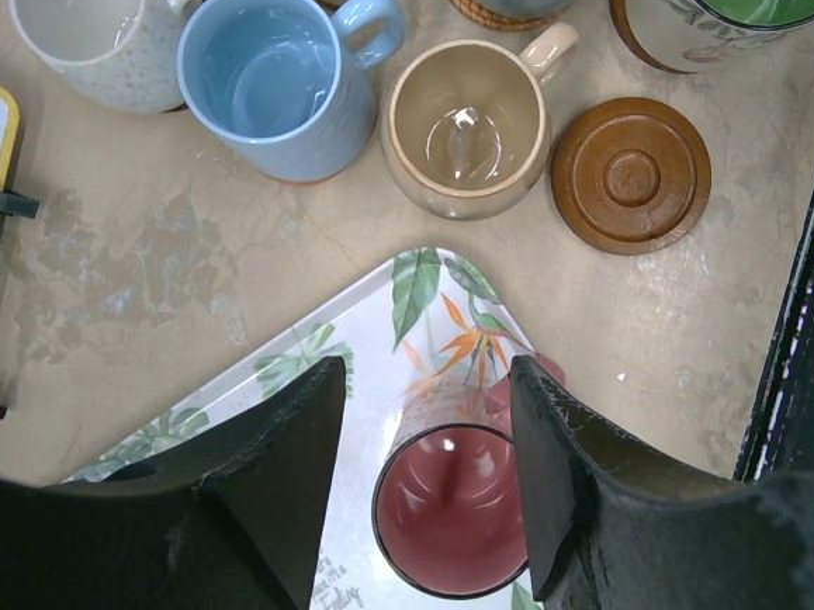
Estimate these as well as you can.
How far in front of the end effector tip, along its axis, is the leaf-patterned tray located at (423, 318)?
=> approx. 15.7 cm
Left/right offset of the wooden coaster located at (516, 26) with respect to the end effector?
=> right: 5.2 cm
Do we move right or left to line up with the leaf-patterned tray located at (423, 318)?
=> left
